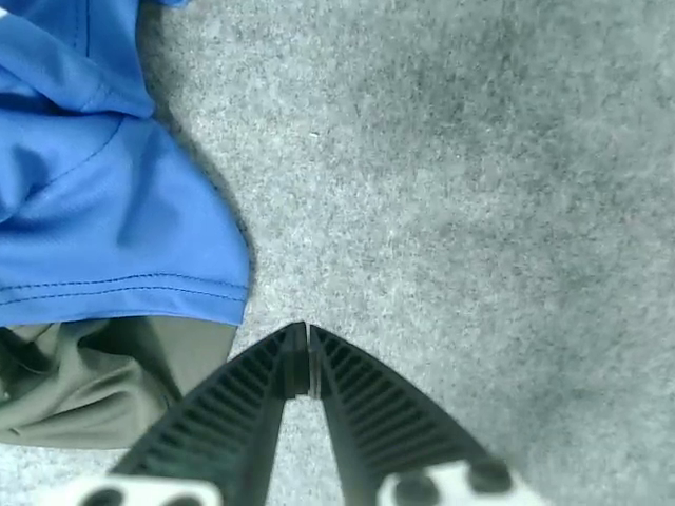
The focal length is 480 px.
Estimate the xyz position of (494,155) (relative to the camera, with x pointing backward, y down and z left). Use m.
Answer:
(-0.202, -0.042, -0.067)

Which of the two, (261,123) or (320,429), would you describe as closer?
(261,123)

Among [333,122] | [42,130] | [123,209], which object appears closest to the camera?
[42,130]

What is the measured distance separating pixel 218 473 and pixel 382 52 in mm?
166

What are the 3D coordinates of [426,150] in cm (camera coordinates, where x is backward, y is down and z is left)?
(-20.1, -4.4, -3.9)

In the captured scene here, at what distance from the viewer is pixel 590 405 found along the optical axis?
241 mm

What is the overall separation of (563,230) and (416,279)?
6.9cm

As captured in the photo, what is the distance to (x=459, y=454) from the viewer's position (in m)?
0.081

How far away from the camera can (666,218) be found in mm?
211

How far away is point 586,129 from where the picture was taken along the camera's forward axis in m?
0.199

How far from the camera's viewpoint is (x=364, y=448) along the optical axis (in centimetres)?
8.6

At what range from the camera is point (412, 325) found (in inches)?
8.92

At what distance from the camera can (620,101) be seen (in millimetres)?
196

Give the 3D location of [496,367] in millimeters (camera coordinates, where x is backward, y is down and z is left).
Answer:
(-234, 55, -79)

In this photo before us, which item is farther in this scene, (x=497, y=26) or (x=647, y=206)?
(x=647, y=206)

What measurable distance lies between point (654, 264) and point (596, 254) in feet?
0.091

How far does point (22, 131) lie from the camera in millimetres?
147

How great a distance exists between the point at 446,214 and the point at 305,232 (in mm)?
63

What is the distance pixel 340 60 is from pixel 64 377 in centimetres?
16.8

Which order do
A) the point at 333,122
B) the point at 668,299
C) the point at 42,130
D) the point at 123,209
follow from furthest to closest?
the point at 668,299 → the point at 333,122 → the point at 123,209 → the point at 42,130

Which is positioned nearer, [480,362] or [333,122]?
[333,122]

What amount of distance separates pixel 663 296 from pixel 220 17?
0.231m

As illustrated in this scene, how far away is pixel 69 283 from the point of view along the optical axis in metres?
0.182
